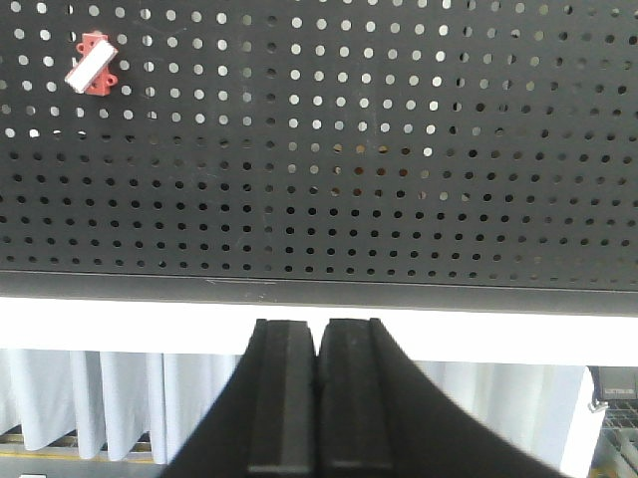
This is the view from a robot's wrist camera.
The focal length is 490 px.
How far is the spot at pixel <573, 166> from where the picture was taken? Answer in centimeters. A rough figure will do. 32 centimeters
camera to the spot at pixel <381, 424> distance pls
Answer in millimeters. 76 millimeters
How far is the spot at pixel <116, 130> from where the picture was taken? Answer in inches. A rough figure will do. 12 inches
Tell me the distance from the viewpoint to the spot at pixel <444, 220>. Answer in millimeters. 335 millimeters
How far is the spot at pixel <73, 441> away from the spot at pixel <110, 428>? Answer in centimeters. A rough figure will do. 14 centimeters
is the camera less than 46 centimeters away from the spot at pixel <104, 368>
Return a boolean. False
